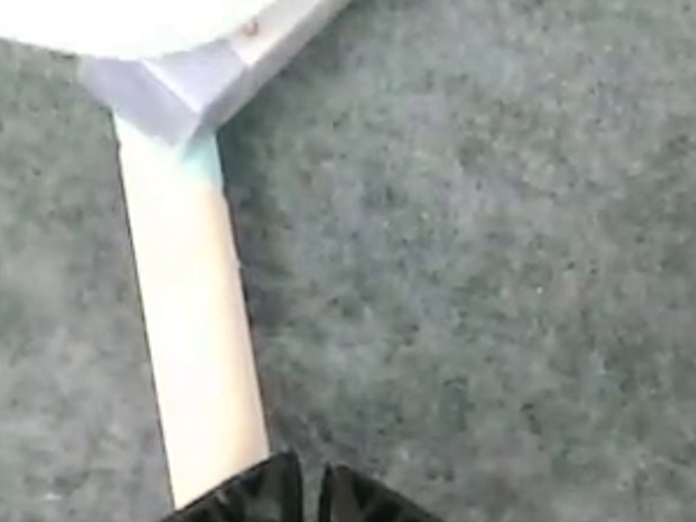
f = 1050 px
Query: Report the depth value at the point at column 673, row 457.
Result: 14.1 cm
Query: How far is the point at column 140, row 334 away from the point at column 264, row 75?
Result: 3.8 cm
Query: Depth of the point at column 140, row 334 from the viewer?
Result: 14.2 cm
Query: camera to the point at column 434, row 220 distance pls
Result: 14.5 cm
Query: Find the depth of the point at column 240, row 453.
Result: 13.3 cm
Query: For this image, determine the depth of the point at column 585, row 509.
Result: 13.9 cm
